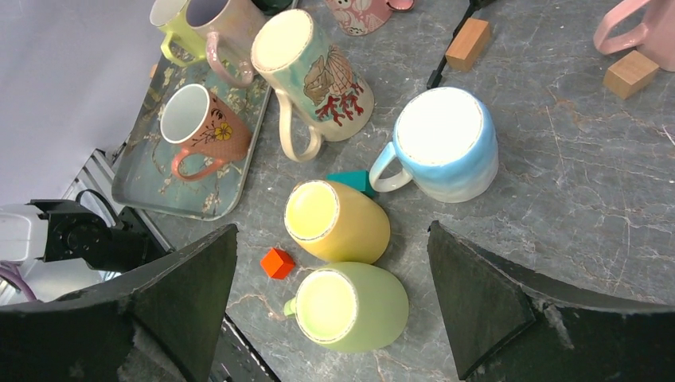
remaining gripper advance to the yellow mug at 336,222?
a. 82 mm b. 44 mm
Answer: a. 82 mm
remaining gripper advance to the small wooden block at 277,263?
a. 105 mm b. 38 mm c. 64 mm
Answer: a. 105 mm
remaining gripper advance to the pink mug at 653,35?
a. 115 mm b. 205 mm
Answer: b. 205 mm
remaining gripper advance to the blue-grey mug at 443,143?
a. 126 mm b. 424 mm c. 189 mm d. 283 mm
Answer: a. 126 mm
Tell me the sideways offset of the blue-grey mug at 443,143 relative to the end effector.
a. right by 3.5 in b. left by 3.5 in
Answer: a. right by 3.5 in
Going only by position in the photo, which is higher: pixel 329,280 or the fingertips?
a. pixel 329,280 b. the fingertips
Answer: b. the fingertips
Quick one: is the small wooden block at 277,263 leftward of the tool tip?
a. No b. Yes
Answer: b. Yes
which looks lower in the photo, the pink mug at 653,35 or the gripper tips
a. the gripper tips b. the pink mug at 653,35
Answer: a. the gripper tips
